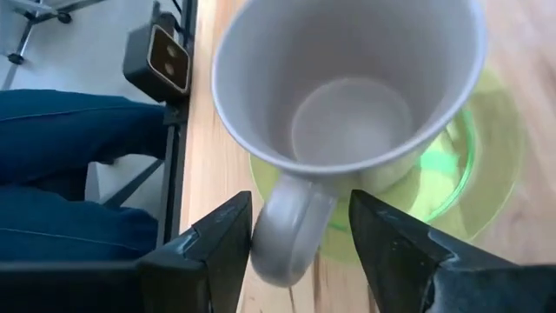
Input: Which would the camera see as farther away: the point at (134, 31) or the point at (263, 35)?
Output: The point at (134, 31).
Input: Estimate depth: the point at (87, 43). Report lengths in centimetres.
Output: Approx. 211.2 centimetres.
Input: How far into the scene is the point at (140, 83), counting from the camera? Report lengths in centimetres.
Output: Approx. 23.0 centimetres.
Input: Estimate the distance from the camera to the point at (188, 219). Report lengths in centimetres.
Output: Approx. 21.9 centimetres.
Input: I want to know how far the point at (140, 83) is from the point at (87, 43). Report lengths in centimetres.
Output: Approx. 242.8 centimetres.
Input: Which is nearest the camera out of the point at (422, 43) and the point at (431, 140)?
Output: The point at (431, 140).
